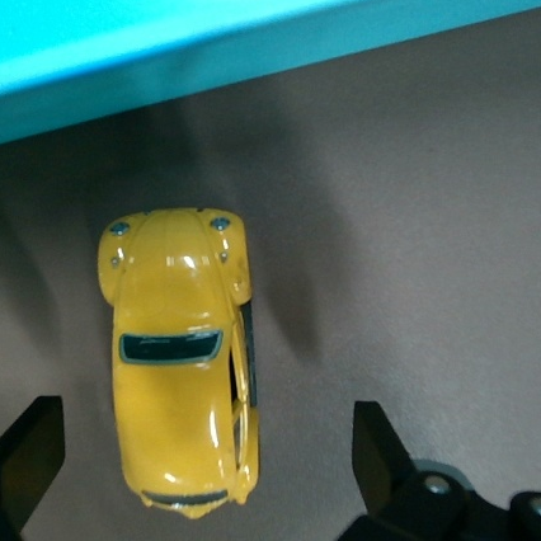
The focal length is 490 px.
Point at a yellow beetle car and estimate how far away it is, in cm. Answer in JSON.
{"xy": [183, 352], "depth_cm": 14.4}
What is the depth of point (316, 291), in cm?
17.5
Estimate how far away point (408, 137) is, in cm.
16.6
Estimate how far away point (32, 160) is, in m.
0.169
